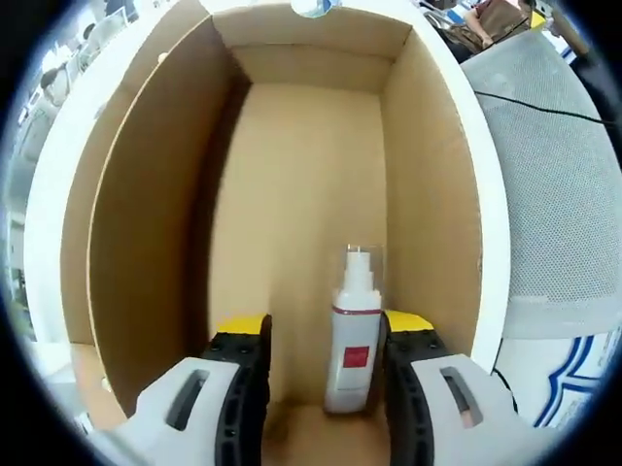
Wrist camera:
nearest pick (the surface at (406, 273), the white spray bottle at pixel (352, 340))	the white spray bottle at pixel (352, 340)
the surface at (191, 141) vs the surface at (450, 92) farther	the surface at (191, 141)
the open shoe box at pixel (146, 214) z distance from camera	0.081 m
3D distance between the open shoe box at pixel (146, 214) and the white spray bottle at pixel (352, 340)	0.126 m
far object the surface at (428, 115) vs the surface at (324, 349)	the surface at (324, 349)
the surface at (439, 98) z-depth	0.077 m
Euclidean the surface at (406, 273)–the surface at (191, 141)	0.166 m
the surface at (237, 183) depth from viewpoint	0.141 m
